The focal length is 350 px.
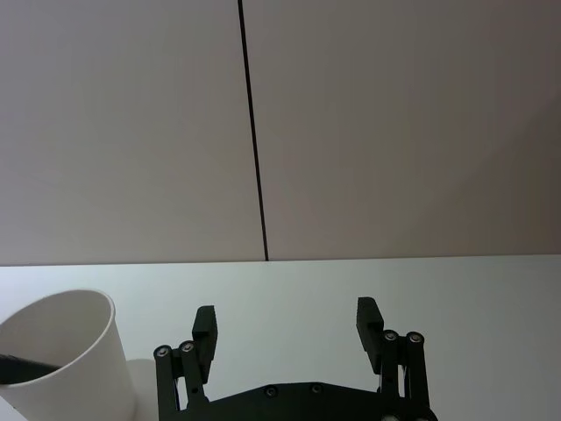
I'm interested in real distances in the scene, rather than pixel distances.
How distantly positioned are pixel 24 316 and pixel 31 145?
9.74 inches

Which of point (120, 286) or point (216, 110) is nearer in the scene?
point (216, 110)

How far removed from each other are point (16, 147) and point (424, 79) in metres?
0.486

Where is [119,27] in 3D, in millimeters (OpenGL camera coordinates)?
(-163, 188, -351)

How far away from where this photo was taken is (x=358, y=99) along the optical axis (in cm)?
37.3

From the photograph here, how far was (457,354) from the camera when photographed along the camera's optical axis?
0.348 metres

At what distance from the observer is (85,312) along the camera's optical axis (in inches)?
11.34

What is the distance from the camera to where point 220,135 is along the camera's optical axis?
40.2cm

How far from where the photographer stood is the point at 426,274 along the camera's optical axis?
44.6cm

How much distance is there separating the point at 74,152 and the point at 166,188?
11.7 cm

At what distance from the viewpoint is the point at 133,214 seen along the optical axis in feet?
1.524

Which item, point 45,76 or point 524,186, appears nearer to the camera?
point 45,76

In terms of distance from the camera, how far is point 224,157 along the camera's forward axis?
0.416 metres

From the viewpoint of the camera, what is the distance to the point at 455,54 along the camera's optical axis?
1.130 feet

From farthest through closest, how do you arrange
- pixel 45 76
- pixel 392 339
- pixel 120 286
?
1. pixel 120 286
2. pixel 45 76
3. pixel 392 339

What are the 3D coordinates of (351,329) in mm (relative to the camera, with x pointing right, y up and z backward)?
(81, -132, -382)

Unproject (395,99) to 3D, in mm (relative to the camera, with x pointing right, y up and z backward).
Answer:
(126, 120, -370)

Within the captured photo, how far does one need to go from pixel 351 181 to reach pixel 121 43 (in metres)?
0.296

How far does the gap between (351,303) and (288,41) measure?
11.85 inches

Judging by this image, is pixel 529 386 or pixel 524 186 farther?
pixel 524 186

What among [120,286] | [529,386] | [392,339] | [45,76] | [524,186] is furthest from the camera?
[120,286]

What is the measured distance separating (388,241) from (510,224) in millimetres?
153

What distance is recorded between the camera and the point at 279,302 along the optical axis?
1.387ft
